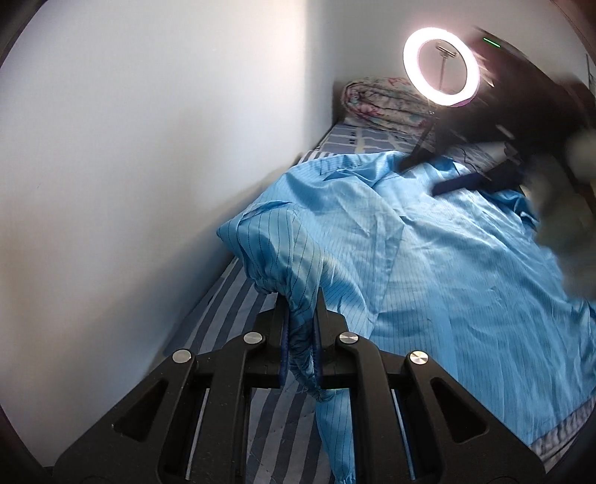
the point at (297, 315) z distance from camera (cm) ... 10.3
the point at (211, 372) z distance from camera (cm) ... 6.3
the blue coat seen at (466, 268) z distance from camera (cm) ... 25.8
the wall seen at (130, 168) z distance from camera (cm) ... 15.4
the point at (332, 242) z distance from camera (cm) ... 29.4
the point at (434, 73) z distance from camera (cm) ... 51.9
